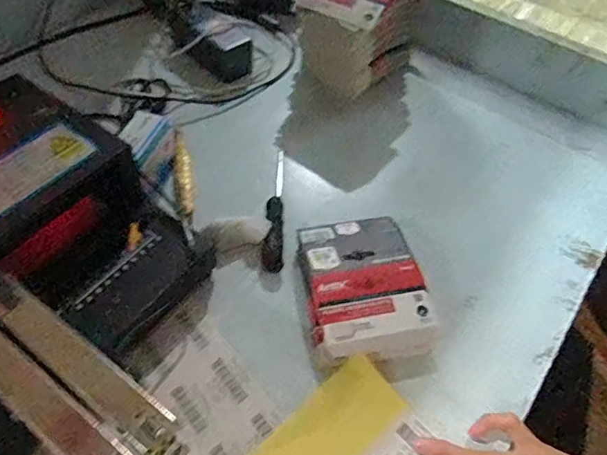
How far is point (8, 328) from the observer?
0.339 m

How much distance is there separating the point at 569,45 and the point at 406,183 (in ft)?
0.941

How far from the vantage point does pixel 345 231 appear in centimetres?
50.0

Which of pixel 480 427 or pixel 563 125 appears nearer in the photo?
pixel 480 427

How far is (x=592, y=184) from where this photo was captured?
0.608m

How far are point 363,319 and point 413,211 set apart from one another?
16.2 centimetres

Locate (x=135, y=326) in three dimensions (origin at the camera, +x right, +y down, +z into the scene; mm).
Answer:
(-148, 87, 439)

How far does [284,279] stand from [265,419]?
0.441 feet

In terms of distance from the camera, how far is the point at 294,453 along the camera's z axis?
1.304 feet

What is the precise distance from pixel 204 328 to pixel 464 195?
32.7 cm

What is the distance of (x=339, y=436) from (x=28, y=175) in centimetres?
33.0

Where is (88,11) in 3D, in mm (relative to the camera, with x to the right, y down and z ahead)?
(-301, -303, 698)

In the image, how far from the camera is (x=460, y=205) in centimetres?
56.6

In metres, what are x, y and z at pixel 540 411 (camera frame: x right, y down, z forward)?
(0.274, 0.213, 0.583)

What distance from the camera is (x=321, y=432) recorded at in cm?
41.0

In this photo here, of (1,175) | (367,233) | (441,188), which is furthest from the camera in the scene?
(441,188)

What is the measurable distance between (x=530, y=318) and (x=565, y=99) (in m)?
0.347

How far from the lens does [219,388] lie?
0.430 metres

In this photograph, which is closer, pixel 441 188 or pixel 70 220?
pixel 70 220

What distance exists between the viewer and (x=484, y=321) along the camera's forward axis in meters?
0.480

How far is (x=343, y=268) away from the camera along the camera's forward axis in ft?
1.529

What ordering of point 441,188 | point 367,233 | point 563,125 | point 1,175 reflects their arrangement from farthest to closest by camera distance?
point 563,125, point 441,188, point 367,233, point 1,175

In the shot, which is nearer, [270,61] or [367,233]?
[367,233]
